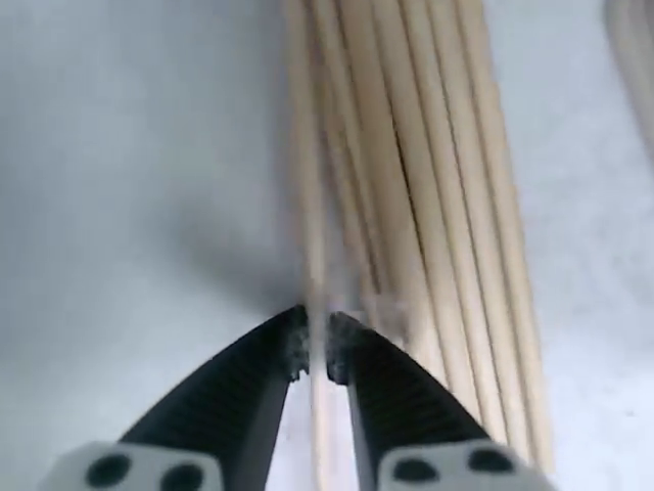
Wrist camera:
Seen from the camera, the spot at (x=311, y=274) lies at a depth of 121 mm.
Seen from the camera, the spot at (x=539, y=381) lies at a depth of 136 mm.
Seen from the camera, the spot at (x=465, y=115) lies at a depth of 113 mm.
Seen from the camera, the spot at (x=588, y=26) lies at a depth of 114 mm.
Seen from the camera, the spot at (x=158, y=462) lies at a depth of 74 mm.
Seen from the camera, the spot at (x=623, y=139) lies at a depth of 122 mm.
